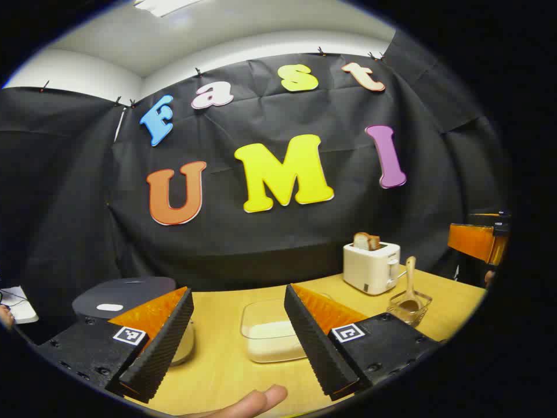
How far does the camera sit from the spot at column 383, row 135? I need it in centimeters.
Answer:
The spot at column 383, row 135 sits 56.8cm from the camera.
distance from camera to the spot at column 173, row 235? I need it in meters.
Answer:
The range from the camera to the spot at column 173, row 235 is 0.638m.
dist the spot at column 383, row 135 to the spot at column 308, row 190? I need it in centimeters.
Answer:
The real-world distance between the spot at column 383, row 135 and the spot at column 308, row 190 is approximately 39.9cm.
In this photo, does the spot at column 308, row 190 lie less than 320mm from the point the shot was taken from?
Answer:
Nope.
